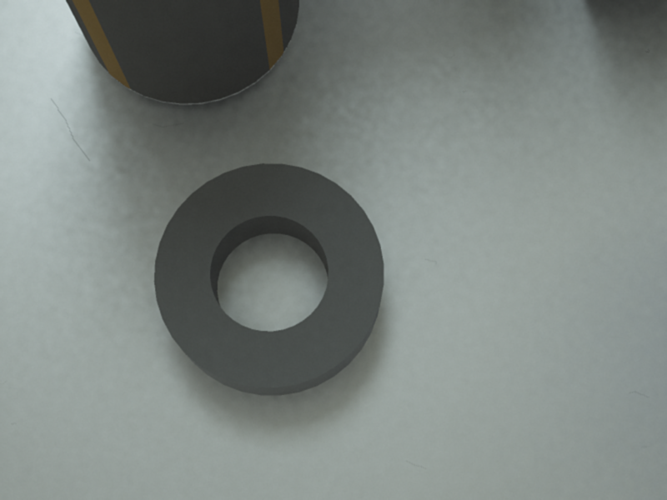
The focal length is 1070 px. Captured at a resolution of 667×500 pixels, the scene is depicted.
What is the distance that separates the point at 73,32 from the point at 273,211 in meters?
0.090

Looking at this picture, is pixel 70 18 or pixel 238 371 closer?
pixel 238 371

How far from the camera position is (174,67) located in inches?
11.42

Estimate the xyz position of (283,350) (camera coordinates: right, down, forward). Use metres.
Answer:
(-0.013, 0.027, 0.284)

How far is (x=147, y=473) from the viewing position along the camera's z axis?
29.4 centimetres

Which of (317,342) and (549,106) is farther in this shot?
(549,106)

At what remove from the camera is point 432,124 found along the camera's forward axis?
0.319 meters

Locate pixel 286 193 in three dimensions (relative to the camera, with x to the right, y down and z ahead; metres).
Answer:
(-0.013, -0.015, 0.294)

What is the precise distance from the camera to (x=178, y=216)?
0.292 meters

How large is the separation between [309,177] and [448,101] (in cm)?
5.4

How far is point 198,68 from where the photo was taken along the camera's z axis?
11.51 inches

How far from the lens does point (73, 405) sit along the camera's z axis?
0.299m

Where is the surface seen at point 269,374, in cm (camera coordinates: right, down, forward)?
(-1.7, 3.3, 28.2)

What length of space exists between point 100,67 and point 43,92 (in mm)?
18

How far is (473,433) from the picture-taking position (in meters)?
0.297

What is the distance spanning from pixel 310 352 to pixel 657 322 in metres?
0.101

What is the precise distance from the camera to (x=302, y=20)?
32.7 centimetres

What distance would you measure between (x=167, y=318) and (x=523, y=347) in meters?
0.100

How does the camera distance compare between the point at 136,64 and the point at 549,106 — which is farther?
the point at 549,106

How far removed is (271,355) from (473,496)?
0.225 ft

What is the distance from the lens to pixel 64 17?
327 mm
